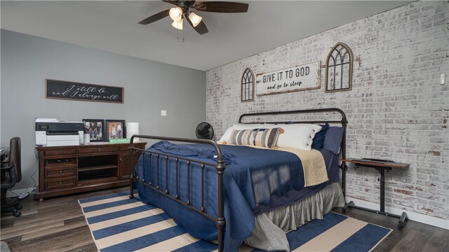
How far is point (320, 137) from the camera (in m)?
2.992
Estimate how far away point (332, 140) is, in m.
2.939
